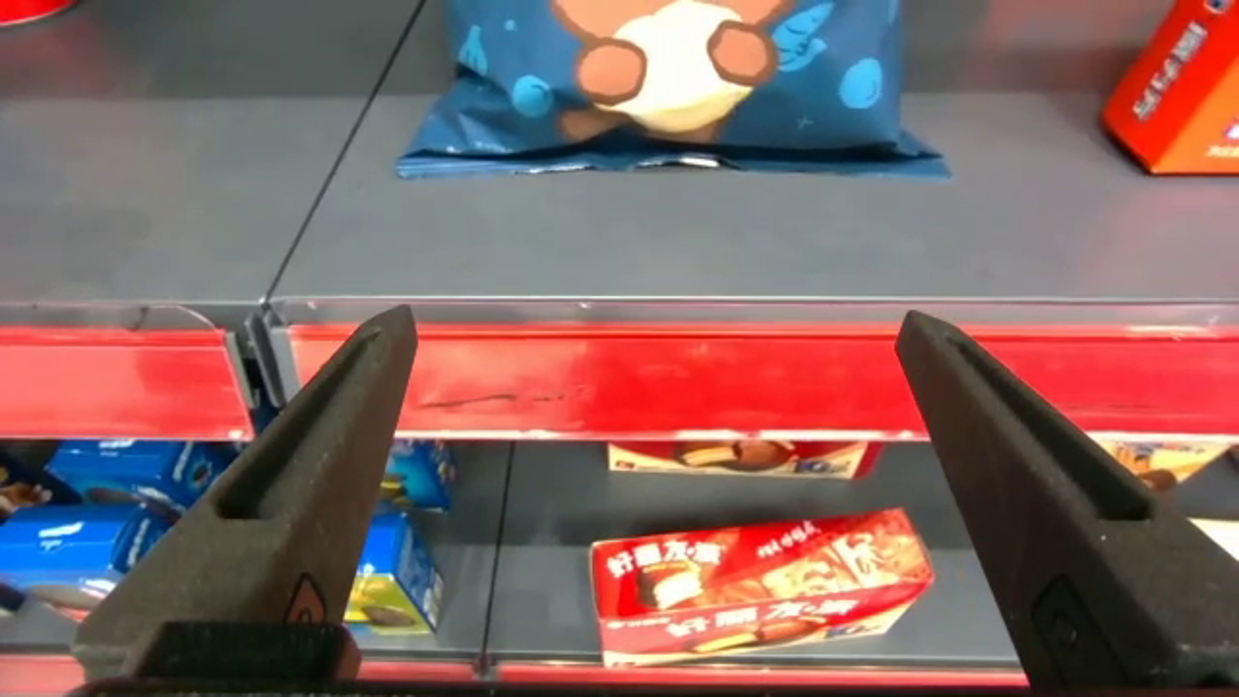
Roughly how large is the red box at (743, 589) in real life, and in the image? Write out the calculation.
Real span ≈ 24.7 cm
Opposite edges: (597, 606), (931, 569)
Span in the image = √((931 − 597)² + (606 − 569)²) = 336 px
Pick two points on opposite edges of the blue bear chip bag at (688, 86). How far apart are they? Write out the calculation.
Real span ≈ 17.1 cm
Opposite edges: (451, 88), (900, 85)
Span in the image = √((900 − 451)² + (88 − 85)²) = 449 px
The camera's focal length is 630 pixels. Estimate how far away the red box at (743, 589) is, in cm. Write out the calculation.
Depth = focal length × real span / span in the image = 630 × 24.7 / 336 = 46.3 cm
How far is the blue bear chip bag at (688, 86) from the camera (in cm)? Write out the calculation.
Depth = focal length × real span / span in the image = 630 × 17.1 / 449 = 24.0 cm
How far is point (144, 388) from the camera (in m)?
0.217
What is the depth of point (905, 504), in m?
0.595
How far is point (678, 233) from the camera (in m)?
0.230
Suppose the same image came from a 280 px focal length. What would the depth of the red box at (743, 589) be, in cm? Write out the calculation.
Depth = focal length × real span / span in the image = 280 × 24.7 / 336 = 20.6 cm
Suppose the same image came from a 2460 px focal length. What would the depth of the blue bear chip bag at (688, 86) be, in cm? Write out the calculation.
Depth = focal length × real span / span in the image = 2460 × 17.1 / 449 = 93.7 cm
